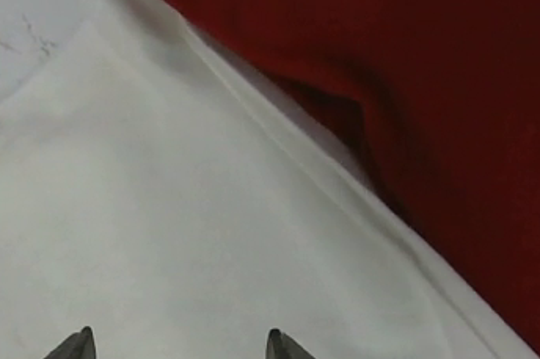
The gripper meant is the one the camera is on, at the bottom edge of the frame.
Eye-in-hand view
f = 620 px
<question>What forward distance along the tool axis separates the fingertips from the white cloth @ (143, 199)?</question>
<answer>Approximately 10.3 cm.</answer>
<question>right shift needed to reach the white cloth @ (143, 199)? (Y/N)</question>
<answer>N.</answer>
